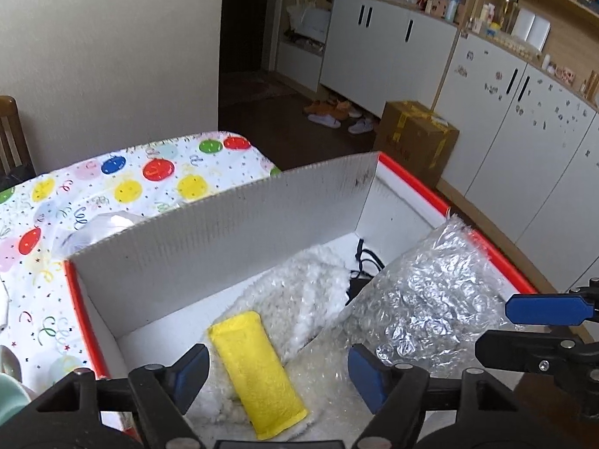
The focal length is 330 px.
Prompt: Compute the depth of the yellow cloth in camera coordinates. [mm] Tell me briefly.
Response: From the viewpoint of this photo, the yellow cloth is 211 mm away.

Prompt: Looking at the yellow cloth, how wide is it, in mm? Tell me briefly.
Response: The yellow cloth is approximately 36 mm in width.

